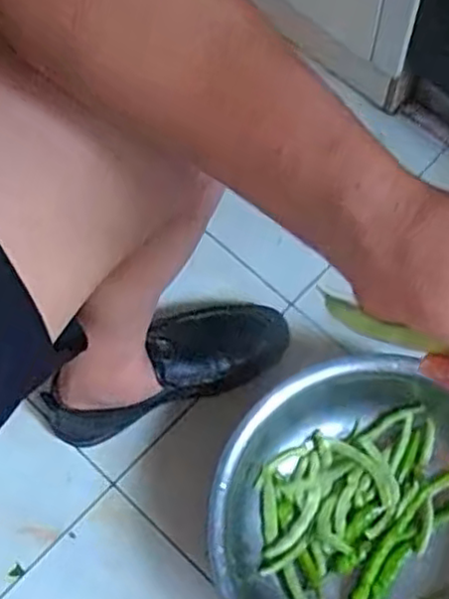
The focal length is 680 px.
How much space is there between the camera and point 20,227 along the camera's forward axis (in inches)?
16.69

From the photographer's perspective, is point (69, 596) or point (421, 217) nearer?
point (421, 217)

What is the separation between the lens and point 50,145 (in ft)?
1.33

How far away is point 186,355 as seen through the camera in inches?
28.58

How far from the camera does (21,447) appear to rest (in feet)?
2.54

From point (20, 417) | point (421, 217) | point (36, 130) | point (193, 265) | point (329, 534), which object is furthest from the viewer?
point (193, 265)

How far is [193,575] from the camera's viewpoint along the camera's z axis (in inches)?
28.40

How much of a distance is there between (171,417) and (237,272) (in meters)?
0.20

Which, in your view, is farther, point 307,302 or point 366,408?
point 307,302

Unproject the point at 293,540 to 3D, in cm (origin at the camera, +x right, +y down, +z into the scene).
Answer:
(7.5, 26.2, 71.2)

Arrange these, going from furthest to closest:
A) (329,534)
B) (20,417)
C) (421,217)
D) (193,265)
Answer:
(193,265)
(20,417)
(329,534)
(421,217)

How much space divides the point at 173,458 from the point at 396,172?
53.6cm

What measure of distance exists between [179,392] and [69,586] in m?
0.25

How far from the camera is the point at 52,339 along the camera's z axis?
0.49m

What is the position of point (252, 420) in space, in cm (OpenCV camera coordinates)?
(2.8, 12.2, 67.1)

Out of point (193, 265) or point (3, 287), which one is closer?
point (3, 287)

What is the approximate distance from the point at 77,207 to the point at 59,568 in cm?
48.0

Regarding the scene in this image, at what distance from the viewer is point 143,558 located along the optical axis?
73.5 cm

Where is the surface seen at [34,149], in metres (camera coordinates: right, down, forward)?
(-0.108, -0.083, 0.407)

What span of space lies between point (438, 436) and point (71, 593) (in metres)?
0.45

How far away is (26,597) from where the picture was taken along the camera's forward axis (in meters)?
0.72

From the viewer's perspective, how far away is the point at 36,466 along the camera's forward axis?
76.7 centimetres

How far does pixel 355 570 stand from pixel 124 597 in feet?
0.84
